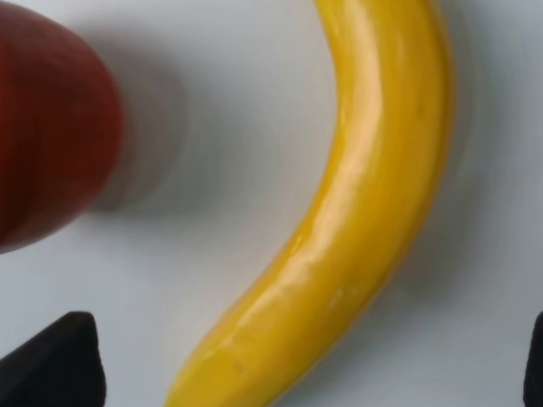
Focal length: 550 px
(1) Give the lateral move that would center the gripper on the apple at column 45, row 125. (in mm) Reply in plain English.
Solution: Around 70 mm left.
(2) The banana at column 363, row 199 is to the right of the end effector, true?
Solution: yes
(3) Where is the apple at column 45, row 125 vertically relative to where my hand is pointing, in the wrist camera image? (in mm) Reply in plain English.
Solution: About 34 mm up.
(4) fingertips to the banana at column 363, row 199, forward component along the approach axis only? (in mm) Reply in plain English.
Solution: Around 46 mm forward.
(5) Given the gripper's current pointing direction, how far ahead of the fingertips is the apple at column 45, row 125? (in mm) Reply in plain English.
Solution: That'd be 46 mm.
